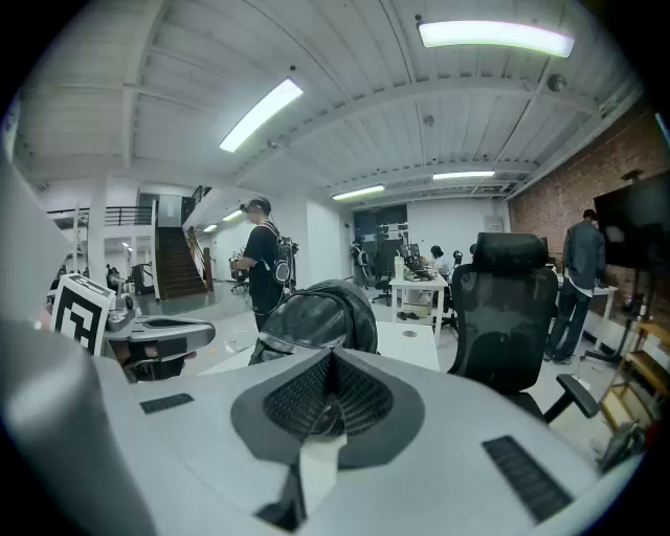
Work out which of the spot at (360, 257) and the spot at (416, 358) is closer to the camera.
That's the spot at (416, 358).
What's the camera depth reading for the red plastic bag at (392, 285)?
This photo doesn't show any red plastic bag.
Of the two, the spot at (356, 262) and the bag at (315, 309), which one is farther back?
The spot at (356, 262).
